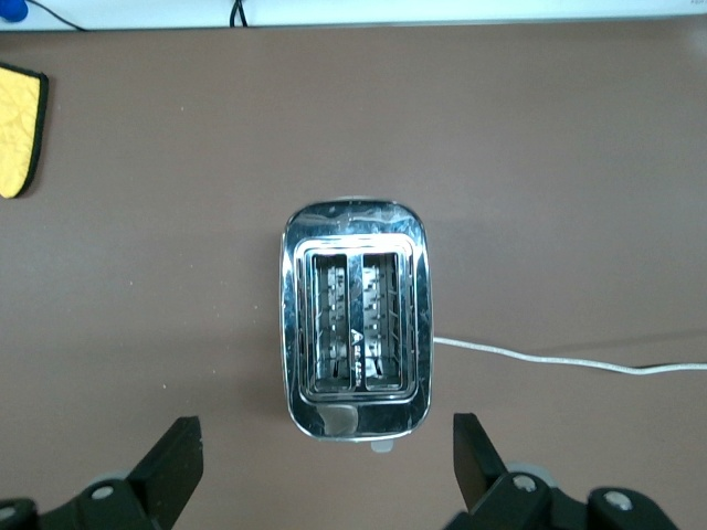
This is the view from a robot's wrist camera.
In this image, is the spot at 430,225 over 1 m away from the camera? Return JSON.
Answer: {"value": false}
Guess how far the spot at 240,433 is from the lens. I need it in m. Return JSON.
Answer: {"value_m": 0.610}
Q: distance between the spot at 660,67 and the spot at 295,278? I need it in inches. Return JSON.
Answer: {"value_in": 24.7}
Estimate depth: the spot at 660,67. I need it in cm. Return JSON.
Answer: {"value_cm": 62.8}
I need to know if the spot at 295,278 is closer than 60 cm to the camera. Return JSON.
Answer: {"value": true}
